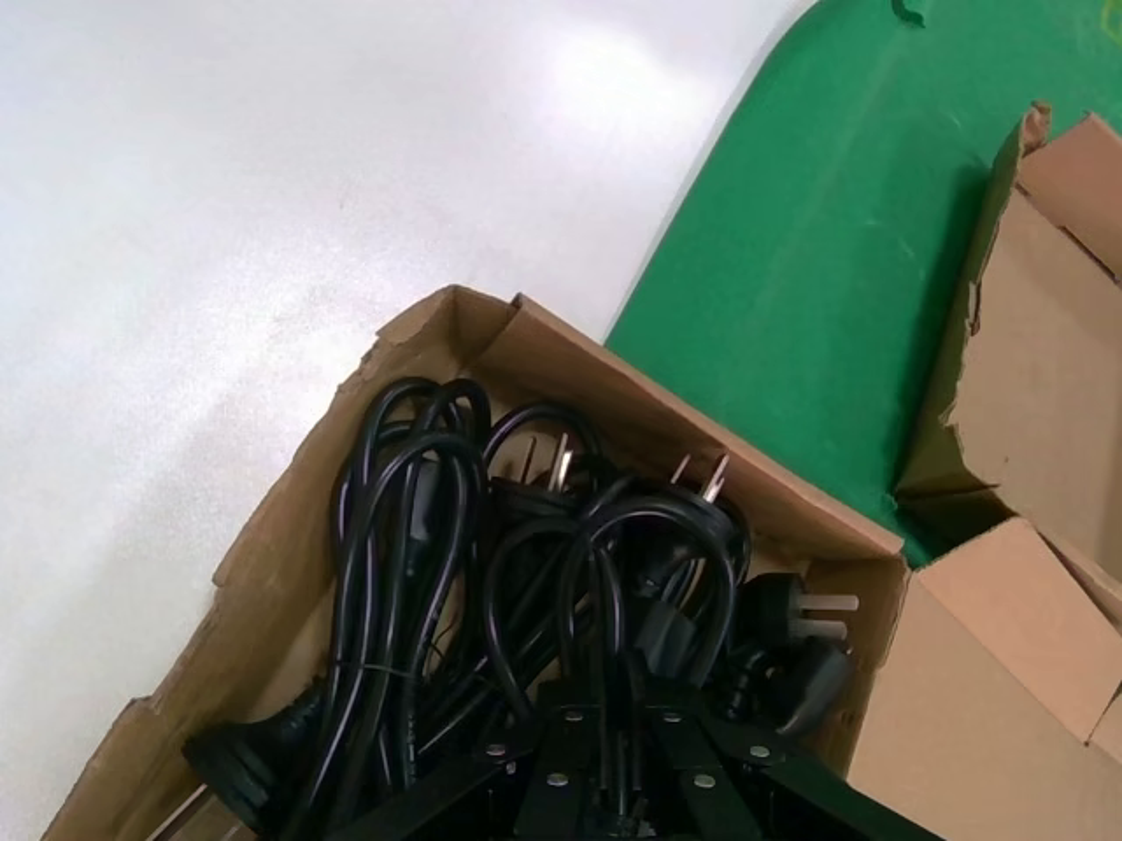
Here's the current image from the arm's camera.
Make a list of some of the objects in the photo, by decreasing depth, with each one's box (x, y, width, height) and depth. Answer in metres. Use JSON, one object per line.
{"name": "brown cardboard box", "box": [898, 105, 224, 515], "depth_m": 0.384}
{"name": "green mat", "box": [608, 0, 514, 562], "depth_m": 0.342}
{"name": "brown cardboard box", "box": [849, 519, 273, 322], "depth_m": 0.292}
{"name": "brown cardboard box", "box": [46, 287, 860, 554], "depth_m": 0.214}

